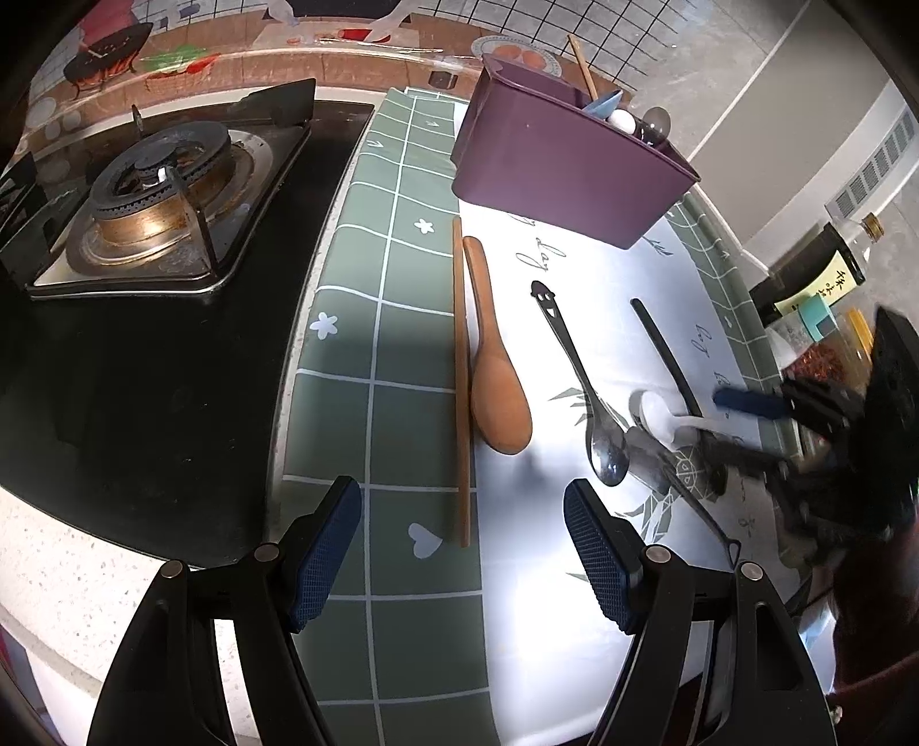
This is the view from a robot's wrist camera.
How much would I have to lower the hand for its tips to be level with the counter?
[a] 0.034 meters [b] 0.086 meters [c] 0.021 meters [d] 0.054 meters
[c] 0.021 meters
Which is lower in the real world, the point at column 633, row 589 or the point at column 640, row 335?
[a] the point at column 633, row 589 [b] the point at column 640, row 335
[b] the point at column 640, row 335
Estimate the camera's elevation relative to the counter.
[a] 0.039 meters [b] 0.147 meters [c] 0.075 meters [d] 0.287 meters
[b] 0.147 meters
